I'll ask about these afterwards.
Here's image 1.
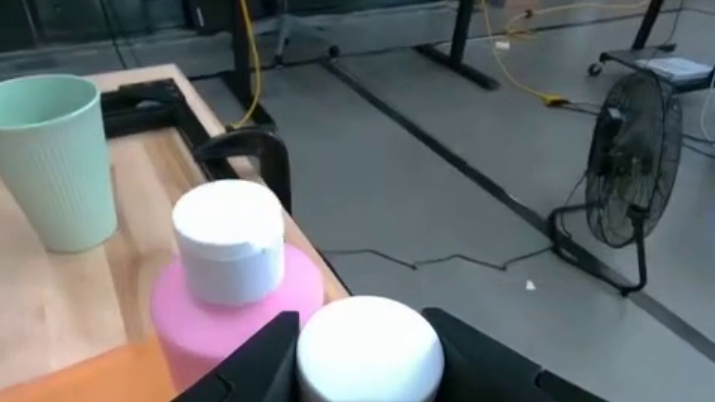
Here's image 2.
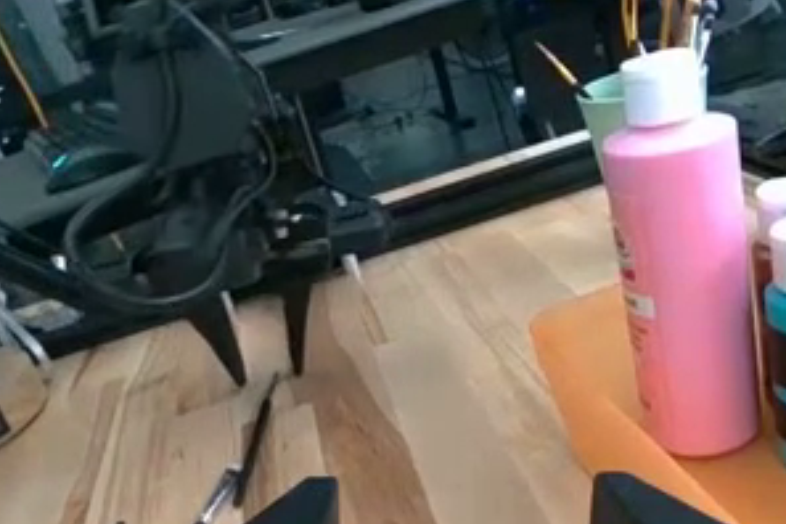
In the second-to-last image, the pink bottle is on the left.
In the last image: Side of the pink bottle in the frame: right.
